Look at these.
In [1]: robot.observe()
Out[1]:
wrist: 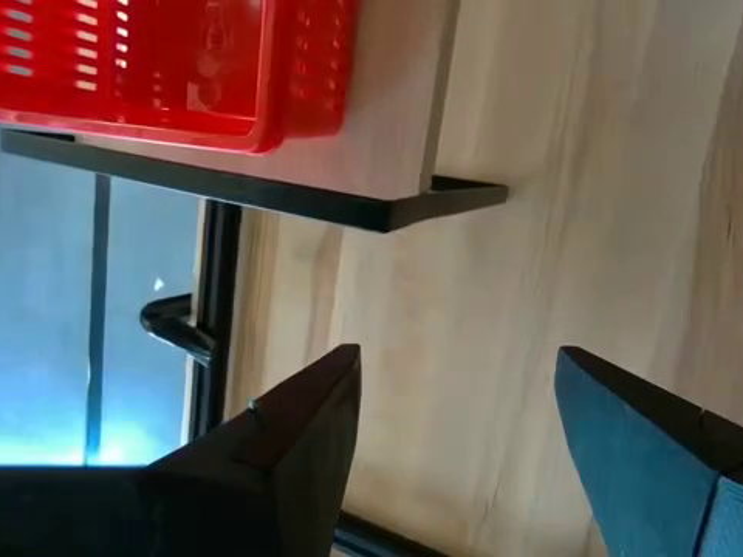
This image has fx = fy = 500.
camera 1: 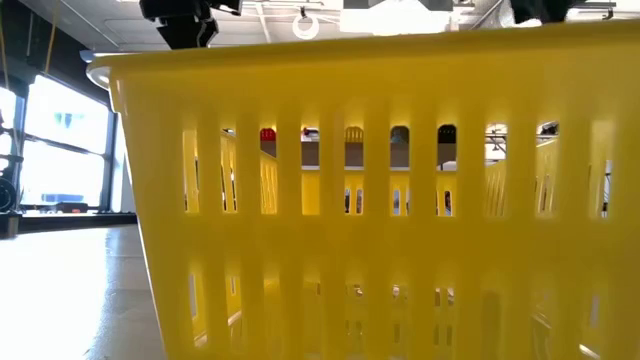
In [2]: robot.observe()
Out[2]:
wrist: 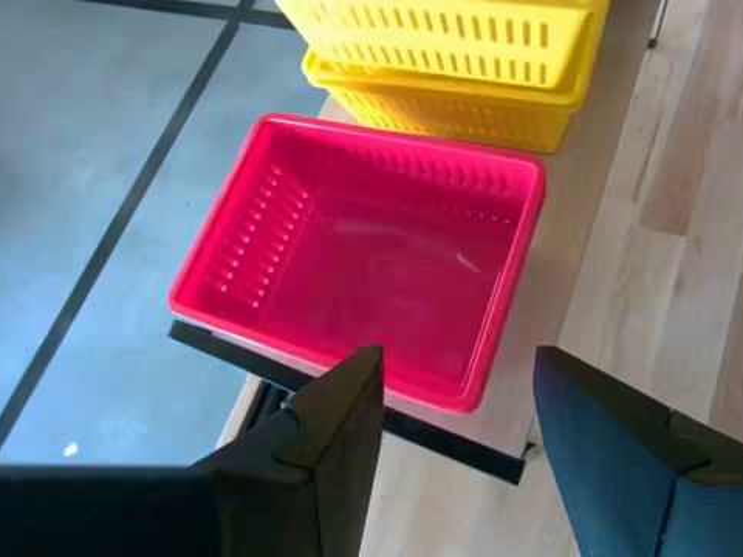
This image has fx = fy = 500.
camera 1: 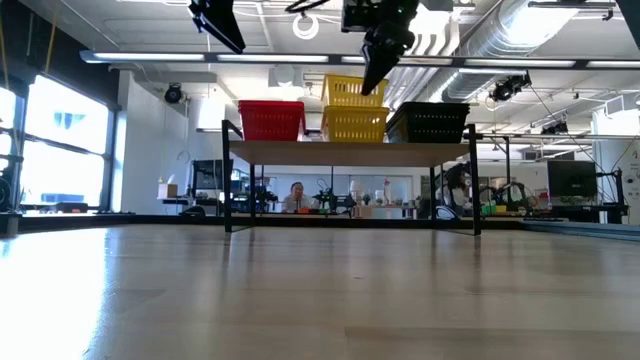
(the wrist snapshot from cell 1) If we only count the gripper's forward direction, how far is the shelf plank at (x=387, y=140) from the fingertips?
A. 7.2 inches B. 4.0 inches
B.

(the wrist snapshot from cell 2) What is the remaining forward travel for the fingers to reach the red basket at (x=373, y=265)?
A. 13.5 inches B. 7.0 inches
B.

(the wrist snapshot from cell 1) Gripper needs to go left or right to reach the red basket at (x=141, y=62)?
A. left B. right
A.

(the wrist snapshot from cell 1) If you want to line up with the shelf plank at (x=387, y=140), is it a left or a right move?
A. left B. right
A.

